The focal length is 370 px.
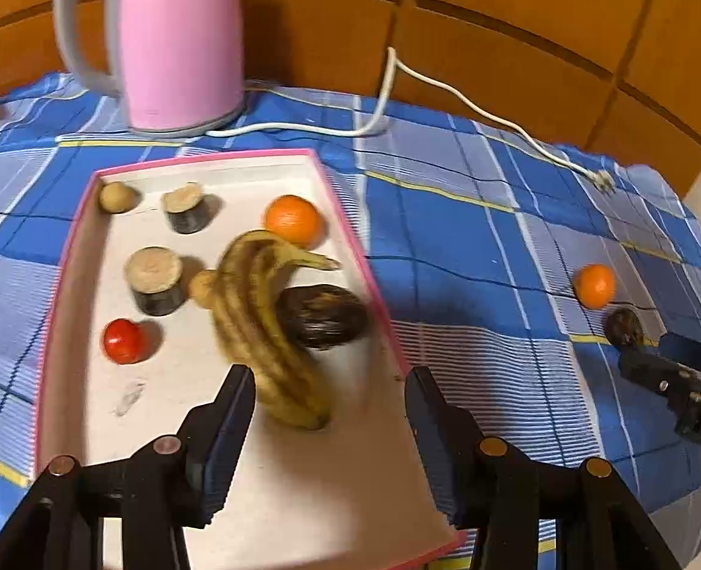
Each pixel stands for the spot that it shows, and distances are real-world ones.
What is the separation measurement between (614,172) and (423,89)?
39.7cm

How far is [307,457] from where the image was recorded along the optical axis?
0.565 ft

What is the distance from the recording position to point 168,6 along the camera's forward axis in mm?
230

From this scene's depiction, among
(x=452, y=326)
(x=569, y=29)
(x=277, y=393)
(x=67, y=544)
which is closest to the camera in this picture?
(x=67, y=544)

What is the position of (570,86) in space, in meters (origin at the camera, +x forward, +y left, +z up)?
(0.462, -0.364, 0.317)

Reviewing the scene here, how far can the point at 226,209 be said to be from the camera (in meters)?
0.28

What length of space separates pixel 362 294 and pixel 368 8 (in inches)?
16.38

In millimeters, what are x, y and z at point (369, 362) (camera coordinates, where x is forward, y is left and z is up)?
(212, -11, -45)

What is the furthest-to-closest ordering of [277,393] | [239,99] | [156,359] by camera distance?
[239,99] > [156,359] > [277,393]

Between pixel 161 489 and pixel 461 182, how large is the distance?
384 millimetres

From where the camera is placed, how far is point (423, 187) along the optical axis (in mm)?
353

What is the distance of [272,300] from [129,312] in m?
0.10

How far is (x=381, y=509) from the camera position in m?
0.16

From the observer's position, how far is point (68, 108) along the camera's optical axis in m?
0.37

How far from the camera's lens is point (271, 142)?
0.34 meters

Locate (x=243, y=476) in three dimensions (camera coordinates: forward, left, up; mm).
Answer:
(160, 51, -94)

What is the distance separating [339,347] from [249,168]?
0.557ft

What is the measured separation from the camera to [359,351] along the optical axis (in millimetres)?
216

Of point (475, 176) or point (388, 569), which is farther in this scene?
point (475, 176)

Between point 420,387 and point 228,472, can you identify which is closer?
point 228,472

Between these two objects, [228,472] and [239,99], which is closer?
[228,472]

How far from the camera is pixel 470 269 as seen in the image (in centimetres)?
29.0

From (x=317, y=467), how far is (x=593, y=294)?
268mm
